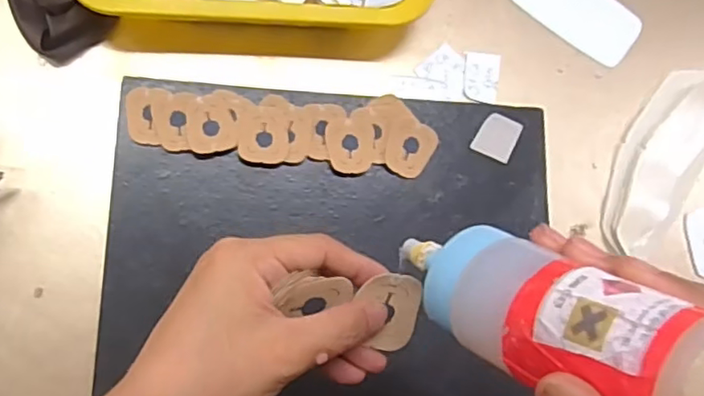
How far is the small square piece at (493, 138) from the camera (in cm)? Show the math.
Endpoints: (506, 116), (487, 158)
Real size ≈ 3.2 cm
Apparent size = √((506 - 487)² + (158 - 116)²) = 46 px
Focal length ≈ 590 px
Depth = focal length · real size / apparent size = 590 · 3.2 / 46 = 41.0 cm
